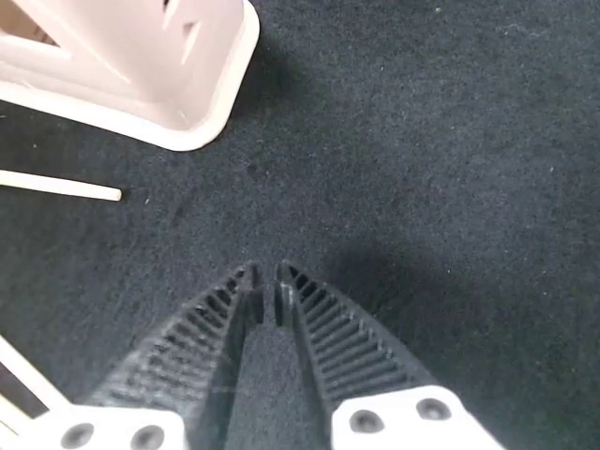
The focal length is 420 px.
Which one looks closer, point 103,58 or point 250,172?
point 103,58

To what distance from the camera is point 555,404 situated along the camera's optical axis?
0.144 meters

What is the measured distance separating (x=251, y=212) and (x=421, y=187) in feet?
0.218

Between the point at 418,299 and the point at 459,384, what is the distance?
0.104ft

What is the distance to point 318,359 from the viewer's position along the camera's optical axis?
9.8 cm

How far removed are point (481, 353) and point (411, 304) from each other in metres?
0.029

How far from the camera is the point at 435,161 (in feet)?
0.539

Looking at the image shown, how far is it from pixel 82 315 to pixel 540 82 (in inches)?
7.87

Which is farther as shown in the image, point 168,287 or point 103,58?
point 168,287

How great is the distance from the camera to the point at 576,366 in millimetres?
146

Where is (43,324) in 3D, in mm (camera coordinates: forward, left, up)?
(163, 101, -38)

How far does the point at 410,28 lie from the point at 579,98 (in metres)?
0.072

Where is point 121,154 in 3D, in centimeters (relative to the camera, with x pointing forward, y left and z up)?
(17.4, 7.7, 2.9)

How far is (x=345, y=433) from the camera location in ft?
0.256

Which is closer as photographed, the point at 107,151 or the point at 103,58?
the point at 103,58

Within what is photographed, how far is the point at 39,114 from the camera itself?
0.181m

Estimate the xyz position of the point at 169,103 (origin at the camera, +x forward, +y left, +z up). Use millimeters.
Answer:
(146, 48, 42)

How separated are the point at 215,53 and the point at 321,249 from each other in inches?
3.27

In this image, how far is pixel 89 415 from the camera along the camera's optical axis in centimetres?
8.1

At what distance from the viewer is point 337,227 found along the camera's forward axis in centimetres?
16.2

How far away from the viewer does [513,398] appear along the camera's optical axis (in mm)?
146
